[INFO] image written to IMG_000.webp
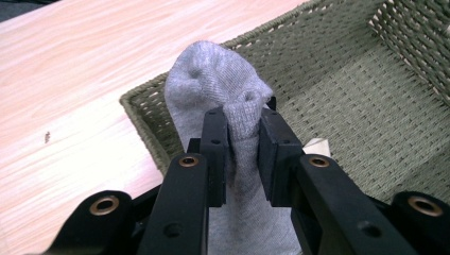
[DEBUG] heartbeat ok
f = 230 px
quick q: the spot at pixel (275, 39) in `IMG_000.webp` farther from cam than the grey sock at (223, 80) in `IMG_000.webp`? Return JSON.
{"result": true}
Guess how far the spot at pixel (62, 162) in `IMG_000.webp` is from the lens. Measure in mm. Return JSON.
{"result_mm": 291}
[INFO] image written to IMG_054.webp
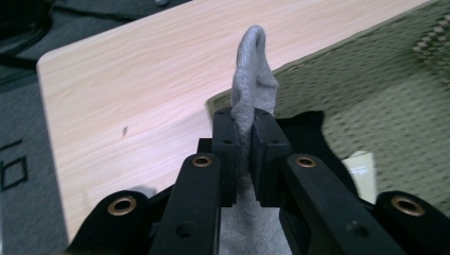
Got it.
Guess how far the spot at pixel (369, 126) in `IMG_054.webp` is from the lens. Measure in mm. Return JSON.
{"result_mm": 346}
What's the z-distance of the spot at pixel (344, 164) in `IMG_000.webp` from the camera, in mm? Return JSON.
{"result_mm": 294}
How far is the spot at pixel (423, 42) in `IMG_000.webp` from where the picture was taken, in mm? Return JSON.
{"result_mm": 316}
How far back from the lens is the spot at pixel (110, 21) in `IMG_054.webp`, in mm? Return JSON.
{"result_mm": 1331}
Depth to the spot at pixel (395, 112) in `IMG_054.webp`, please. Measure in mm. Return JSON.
{"result_mm": 353}
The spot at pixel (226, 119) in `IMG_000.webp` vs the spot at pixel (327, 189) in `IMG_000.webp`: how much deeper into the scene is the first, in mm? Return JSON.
{"result_mm": 44}
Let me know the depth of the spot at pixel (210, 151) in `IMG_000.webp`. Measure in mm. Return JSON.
{"result_mm": 83}
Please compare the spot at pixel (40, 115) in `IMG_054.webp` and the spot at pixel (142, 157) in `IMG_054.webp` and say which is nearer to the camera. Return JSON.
{"result": "spot at pixel (142, 157) in `IMG_054.webp`"}
